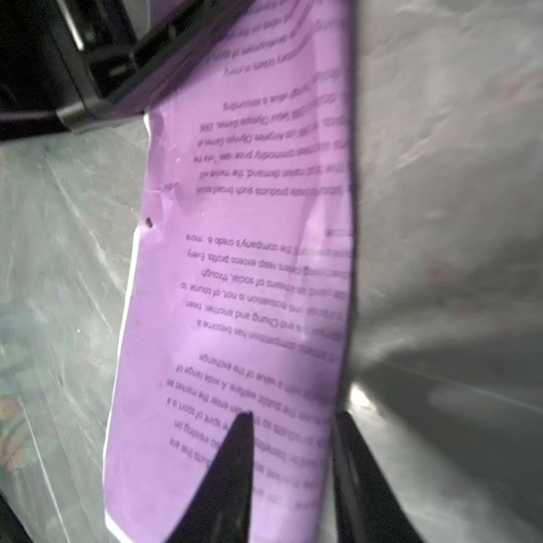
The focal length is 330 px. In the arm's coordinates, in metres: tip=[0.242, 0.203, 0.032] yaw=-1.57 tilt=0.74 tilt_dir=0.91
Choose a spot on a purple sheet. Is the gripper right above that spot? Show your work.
Purple sheet: at (234, 333)
Spot straight below the gripper: (321, 399)
Error right in the picture ≈ -0.038 m
Error up in the picture ≈ 0.016 m
Picture right, in the arm's axes = (cos(yaw), sin(yaw)) = (cos(-1.57), sin(-1.57)) = (0.001, -1.000)
Picture up, in the arm's axes = (-sin(yaw), cos(yaw)) = (1.000, 0.001)
Move = error right * picture right + error up * picture up = -0.038 * (0.001, -1.000) + 0.016 * (1.000, 0.001) = (0.016, 0.038) m
New position = tip + move = (0.242, 0.203) + (0.016, 0.038) = (0.258, 0.241) m
Length of the move = sqrt(0.016^2 + 0.038^2) = 0.041 m
Lined up (within 0.02 m)? 0.041 >= 0.02, so no
